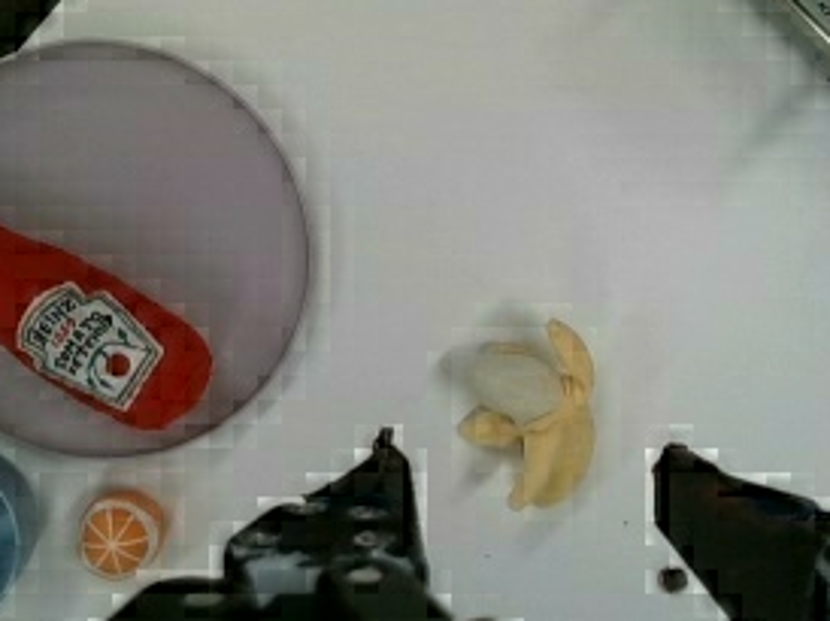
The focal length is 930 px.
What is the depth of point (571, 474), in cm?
58.2
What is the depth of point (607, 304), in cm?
59.1
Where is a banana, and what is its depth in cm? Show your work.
Position in the image: (534, 410)
Opposite edges: (467, 416), (588, 411)
Size in the image = sqrt((588 - 467)^2 + (416 - 411)^2) = 121 px
Real size: about 7.4 cm
Depth = focal length * real size / size in the image = 930 * 7.4 / 121 = 56.9 cm
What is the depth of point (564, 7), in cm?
59.3
